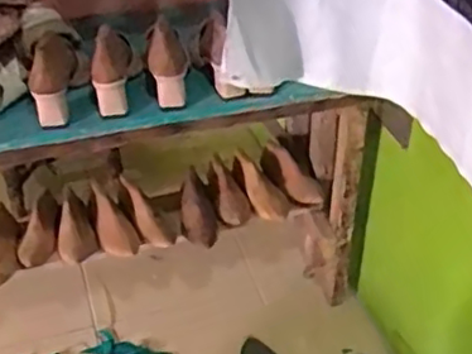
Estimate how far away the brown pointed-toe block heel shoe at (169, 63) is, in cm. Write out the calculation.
Edge pixels: (163, 16), (163, 109)
Real span across the view ≈ 16.2 cm
Span in pixels = 109 - 16 = 93 px
Focal length ≈ 740 px
Depth = focal length × real span / span in pixels = 740 × 16.2 / 93 = 128.9 cm
